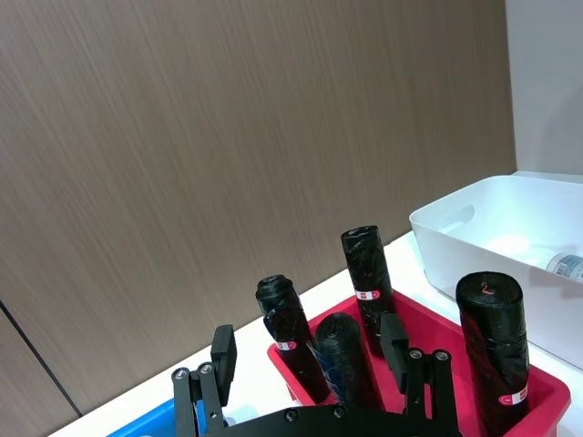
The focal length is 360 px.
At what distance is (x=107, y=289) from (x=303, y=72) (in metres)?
0.44

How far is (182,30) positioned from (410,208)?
0.52m

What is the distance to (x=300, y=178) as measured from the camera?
1.978ft

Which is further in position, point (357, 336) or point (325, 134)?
point (325, 134)

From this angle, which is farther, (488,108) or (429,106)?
(488,108)

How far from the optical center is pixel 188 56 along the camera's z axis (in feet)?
1.61

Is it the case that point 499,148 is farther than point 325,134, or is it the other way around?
point 499,148

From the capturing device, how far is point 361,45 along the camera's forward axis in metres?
0.61

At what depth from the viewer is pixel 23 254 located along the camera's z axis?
0.45 metres

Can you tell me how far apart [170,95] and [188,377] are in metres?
0.43

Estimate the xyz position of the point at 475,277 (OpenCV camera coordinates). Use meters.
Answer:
(0.145, 0.050, 0.283)

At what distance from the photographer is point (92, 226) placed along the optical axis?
47.5cm

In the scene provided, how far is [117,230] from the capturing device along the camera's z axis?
49.0 cm

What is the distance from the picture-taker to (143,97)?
1.563 feet

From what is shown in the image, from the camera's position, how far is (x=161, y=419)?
0.37 meters

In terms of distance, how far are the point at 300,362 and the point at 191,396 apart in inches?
10.04

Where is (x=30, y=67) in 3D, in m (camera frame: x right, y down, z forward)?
(-0.309, -0.172, 0.418)

